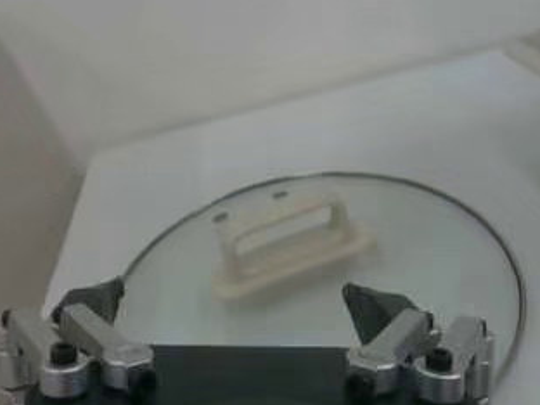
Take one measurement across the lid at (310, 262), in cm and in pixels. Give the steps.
Actual size ≈ 27.7 cm
Edge pixels: (144, 249), (519, 279)
Size in the image = √((519 − 144)² + (279 − 249)²) = 376 px
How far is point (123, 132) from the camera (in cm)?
68.5
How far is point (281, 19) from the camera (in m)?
0.63
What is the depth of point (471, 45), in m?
0.66
